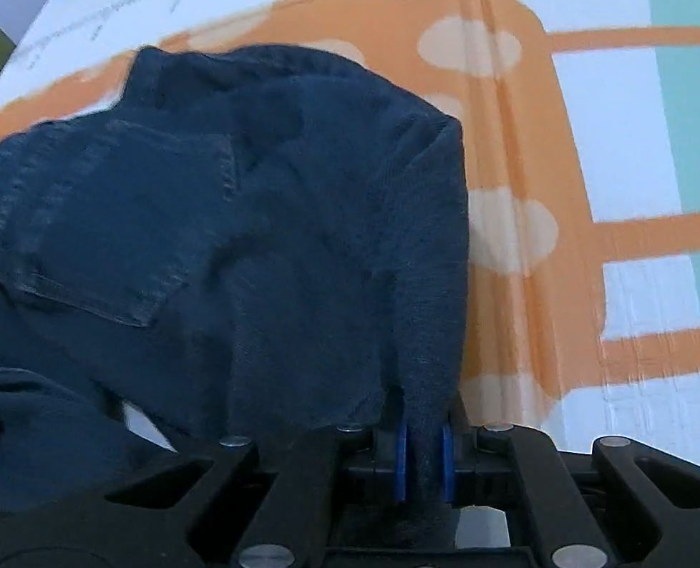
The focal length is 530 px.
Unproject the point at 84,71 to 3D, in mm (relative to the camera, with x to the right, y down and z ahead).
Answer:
(-273, -205, 462)

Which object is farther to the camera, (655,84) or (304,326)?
(655,84)

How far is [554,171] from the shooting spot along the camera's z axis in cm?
27.2

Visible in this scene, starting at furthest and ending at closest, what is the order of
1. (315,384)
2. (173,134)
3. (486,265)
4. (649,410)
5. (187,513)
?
(173,134) → (486,265) → (649,410) → (315,384) → (187,513)

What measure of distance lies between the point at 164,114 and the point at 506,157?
0.726 feet

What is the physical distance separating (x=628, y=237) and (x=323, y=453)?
8.65 inches

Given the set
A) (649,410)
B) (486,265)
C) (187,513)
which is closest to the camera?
(187,513)

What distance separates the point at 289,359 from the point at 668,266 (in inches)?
7.32

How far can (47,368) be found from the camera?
0.26 m

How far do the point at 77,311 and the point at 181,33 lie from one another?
289 millimetres

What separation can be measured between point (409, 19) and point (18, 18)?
1.61 metres

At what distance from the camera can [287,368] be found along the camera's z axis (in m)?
0.18

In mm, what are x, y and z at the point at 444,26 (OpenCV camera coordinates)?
(61, -176, 334)

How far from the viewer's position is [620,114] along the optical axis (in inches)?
10.85

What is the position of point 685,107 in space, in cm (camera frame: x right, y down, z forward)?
(19.8, -10.7, 26.5)

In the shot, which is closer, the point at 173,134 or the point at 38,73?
the point at 173,134

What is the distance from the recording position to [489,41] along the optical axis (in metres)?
0.32

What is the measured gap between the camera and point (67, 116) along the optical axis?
43.0 cm

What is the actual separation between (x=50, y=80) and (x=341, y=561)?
0.59 m

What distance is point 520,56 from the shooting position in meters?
0.31

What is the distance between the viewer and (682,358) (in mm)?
212

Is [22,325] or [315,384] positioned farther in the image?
[22,325]

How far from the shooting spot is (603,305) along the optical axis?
0.769 feet
